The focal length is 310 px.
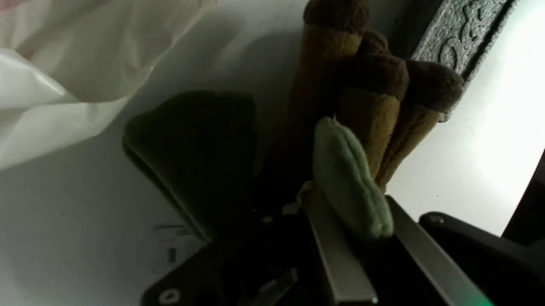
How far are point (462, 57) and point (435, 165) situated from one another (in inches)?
3.47

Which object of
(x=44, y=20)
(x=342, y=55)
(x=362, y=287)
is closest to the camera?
(x=362, y=287)

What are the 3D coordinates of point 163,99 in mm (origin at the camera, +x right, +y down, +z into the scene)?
(-62, -31, 176)

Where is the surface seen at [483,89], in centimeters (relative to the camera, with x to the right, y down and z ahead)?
(15.7, -4.9, 23.3)

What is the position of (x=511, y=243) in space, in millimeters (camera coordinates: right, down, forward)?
(82, 31, 107)

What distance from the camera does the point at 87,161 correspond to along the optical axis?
0.175 metres

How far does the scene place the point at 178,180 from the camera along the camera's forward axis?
14.9 centimetres

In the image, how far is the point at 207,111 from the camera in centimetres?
16.8

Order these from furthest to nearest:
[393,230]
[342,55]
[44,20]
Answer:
[44,20] > [342,55] > [393,230]

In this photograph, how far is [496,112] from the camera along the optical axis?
0.798 ft

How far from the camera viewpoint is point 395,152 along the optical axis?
0.134m

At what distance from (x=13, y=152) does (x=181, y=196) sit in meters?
0.065

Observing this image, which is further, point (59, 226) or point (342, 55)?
point (59, 226)

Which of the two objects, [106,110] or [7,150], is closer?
[7,150]

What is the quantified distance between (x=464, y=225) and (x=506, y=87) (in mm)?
177

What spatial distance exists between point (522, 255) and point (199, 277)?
10.2cm

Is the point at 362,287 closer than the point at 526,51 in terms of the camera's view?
Yes

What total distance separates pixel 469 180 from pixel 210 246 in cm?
24.0

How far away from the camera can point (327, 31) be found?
12.2 centimetres

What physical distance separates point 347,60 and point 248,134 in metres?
0.074

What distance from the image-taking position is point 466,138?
24.3cm

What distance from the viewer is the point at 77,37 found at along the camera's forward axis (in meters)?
0.154

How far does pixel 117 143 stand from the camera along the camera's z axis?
0.577 ft
